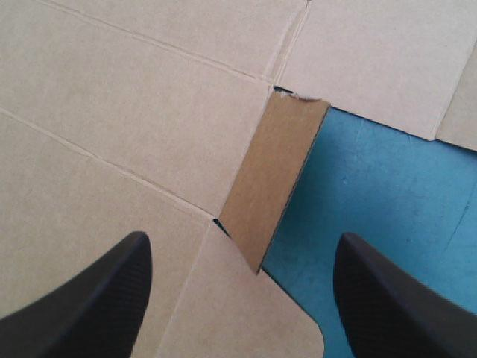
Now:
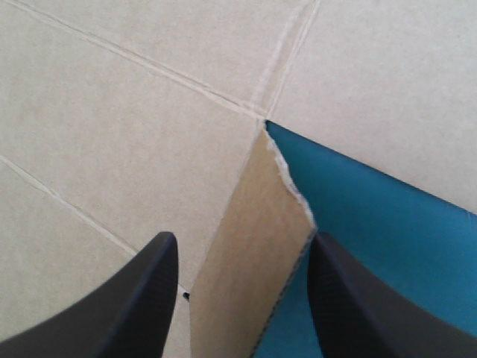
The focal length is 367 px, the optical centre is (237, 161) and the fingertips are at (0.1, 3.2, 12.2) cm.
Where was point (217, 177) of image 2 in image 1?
[239, 129]
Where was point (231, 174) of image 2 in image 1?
[250, 126]
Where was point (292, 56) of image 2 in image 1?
[292, 43]
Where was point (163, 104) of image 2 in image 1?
[196, 80]
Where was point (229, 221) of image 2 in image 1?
[252, 155]
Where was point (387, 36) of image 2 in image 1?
[353, 29]
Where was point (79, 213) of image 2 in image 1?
[120, 170]
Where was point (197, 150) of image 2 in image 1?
[222, 111]
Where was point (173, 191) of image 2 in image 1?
[203, 143]
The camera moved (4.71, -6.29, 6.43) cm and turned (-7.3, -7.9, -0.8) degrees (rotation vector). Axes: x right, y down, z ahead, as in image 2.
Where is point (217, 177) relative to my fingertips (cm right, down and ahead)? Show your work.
Match in image 1: (239, 129)
Lens distortion: small
Corrected for the turn = (239, 129) rotated by (7.3, 7.9, 0.8) degrees = (291, 81)
Shift in y = 81 − 177 = -96 px
Pixels from centre = 81 − 161 = -80 px
Depth = (focal length × move down − pixels from centre × move ahead) / shift = (367 × (-6.29) − (-80) × 6.43) / (-96) = (-2308.43 − (-514.4)) / (-96) = -1794.03 / (-96) = 18.7 cm
Right of the camera = (x − centre x) × depth / focal length = (217 − 237) × 18.7 / 367 = -1.0 cm
Down from the camera = (y − centre y) × depth / focal length = (177 − 161) × 18.7 / 367 = 0.8 cm
Offset = (right, down, depth) − fingertips = (-1.0, 0.8, 18.7) − (0.1, 3.2, 12.2) = (-1.1, -2.4, 6.5) cm
If I closed now, would that point be between the fingertips? no
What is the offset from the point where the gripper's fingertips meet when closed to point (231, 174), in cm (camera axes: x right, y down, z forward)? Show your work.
Match in image 1: (250, 126)
Lens distortion: small
Corrected for the turn = (250, 126) rotated by (7.3, 7.9, 0.8) degrees = (303, 78)
Shift in y = 78 − 174 = -96 px
Pixels from centre = 78 − 161 = -83 px
Depth = (focal length × move down − pixels from centre × move ahead) / shift = (367 × (-6.29) − (-83) × 6.43) / (-96) = (-2308.43 − (-533.69)) / (-96) = -1774.74 / (-96) = 18.5 cm
Right of the camera = (x − centre x) × depth / focal length = (231 − 237) × 18.5 / 367 = -0.3 cm
Down from the camera = (y − centre y) × depth / focal length = (174 − 161) × 18.5 / 367 = 0.7 cm
Offset = (right, down, depth) − fingertips = (-0.3, 0.7, 18.5) − (0.1, 3.2, 12.2) = (-0.4, -2.5, 6.3) cm
If I closed now, would that point be between the fingertips? no
